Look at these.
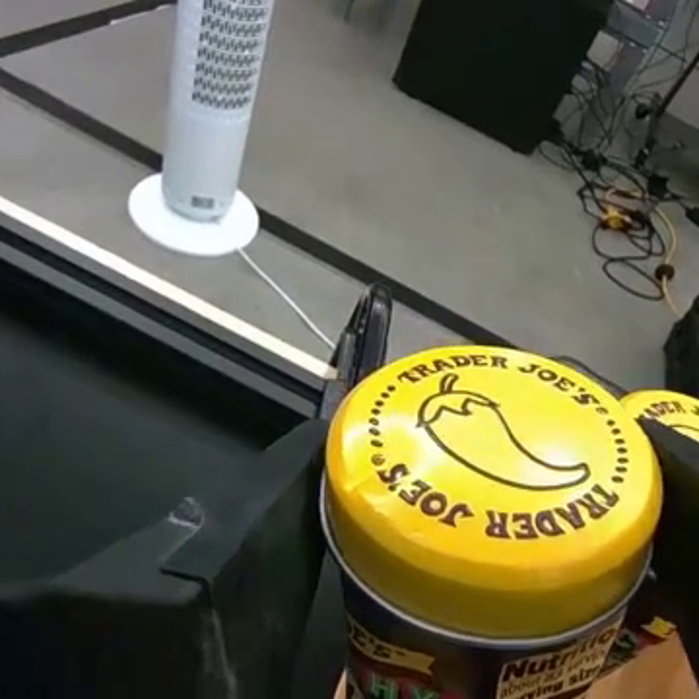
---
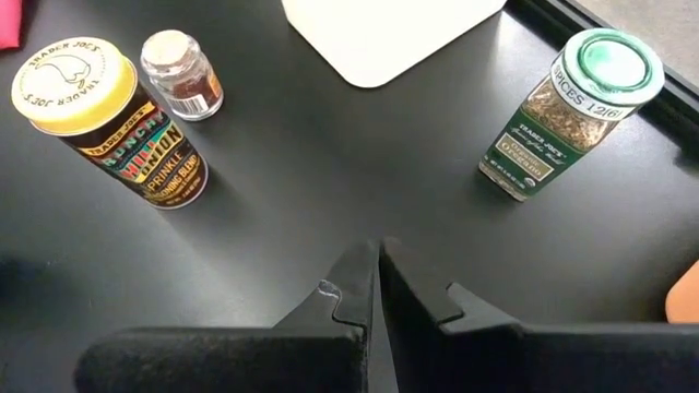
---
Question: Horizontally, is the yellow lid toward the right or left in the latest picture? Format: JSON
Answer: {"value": "left"}

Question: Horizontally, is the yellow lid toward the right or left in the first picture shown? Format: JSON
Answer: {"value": "right"}

